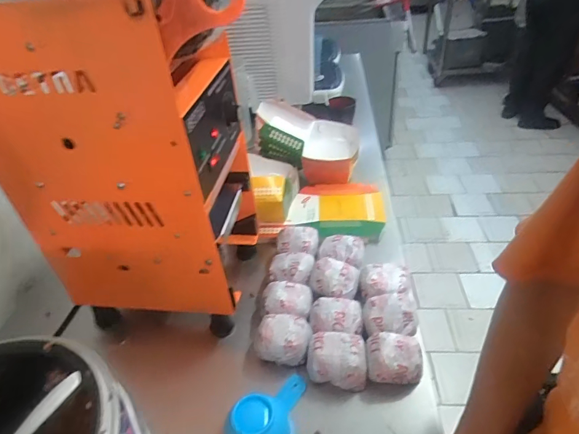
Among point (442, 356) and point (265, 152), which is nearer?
point (265, 152)

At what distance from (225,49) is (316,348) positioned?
442 mm

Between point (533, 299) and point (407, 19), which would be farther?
point (407, 19)

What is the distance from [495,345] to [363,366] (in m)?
0.18

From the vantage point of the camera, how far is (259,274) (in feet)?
2.59

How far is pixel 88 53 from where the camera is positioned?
1.296ft

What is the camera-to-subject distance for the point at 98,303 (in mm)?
641

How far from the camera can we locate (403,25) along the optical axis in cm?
212.7

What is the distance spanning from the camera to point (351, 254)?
28.25 inches

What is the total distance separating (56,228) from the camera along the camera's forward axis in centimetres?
55.5

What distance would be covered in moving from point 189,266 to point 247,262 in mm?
242

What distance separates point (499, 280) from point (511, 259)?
1626 mm

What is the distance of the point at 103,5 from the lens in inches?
14.16

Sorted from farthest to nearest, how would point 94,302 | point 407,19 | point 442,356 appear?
point 407,19 → point 442,356 → point 94,302

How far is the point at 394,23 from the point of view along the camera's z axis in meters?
2.13

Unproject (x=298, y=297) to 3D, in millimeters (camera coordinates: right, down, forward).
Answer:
(14, 127, 635)

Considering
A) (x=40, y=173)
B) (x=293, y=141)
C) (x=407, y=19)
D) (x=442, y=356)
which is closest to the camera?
(x=40, y=173)

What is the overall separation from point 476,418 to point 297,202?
54.6 centimetres

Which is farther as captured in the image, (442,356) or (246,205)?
(442,356)

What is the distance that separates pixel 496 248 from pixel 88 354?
2.00 meters

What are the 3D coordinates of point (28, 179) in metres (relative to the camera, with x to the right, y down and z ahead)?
(-0.325, -0.047, 0.502)

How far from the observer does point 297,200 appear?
0.88m

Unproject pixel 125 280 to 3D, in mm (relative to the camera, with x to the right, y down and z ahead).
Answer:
(-244, 94, 598)
